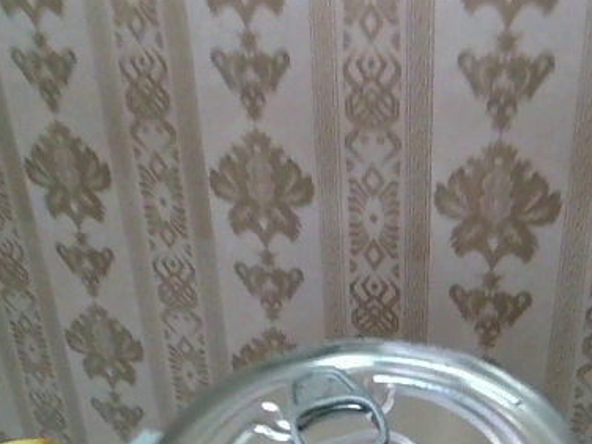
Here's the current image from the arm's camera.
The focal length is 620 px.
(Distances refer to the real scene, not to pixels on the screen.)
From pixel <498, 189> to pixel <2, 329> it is 40.5 centimeters.
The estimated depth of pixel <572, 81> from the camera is 29.4 centimeters.
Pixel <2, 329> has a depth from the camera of 51.5 centimeters.
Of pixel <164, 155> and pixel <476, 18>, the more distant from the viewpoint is pixel <164, 155>.
